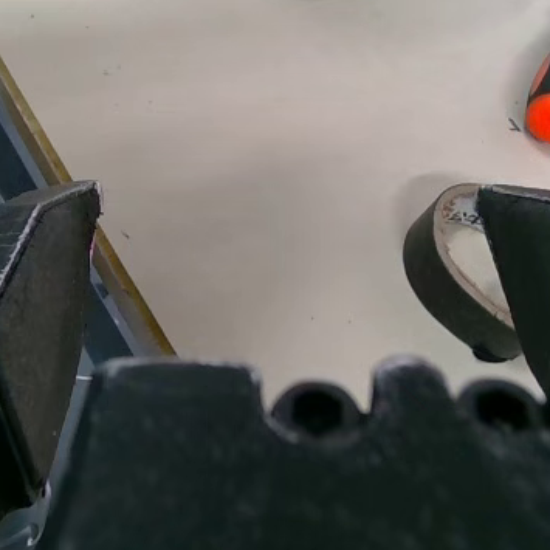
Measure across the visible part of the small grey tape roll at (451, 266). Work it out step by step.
True size ~ 4.6 cm
Opposite edges: (435, 200), (473, 349)
Size in the image = sqrt((473 - 435)**2 + (349 - 200)**2) = 154 px
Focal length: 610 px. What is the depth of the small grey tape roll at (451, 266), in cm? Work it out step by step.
Depth = focal length * true size / size in the image = 610 * 4.6 / 154 = 18.2 cm
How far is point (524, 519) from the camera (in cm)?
4.0
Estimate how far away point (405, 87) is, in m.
0.24
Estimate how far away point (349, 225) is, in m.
0.20
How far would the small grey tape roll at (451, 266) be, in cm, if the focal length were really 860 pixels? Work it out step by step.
Depth = focal length * true size / size in the image = 860 * 4.6 / 154 = 25.7 cm
